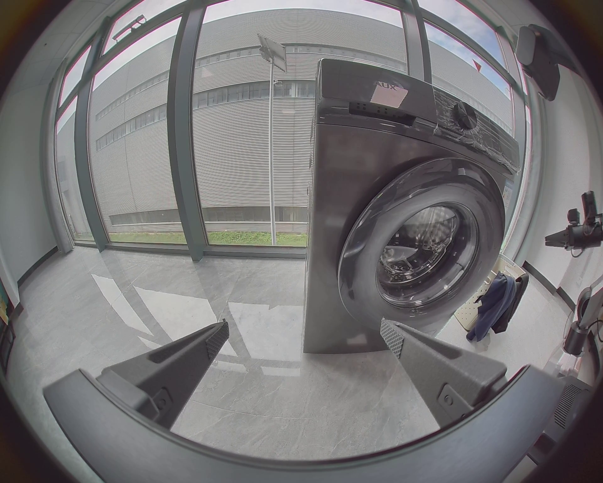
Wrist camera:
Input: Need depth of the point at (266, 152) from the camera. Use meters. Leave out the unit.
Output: 0.899
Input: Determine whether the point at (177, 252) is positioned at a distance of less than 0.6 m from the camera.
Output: No
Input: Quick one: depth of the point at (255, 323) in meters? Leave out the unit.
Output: 0.679
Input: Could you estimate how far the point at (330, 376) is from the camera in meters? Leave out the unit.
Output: 0.479
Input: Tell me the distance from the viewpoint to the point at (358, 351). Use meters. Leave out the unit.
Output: 0.536
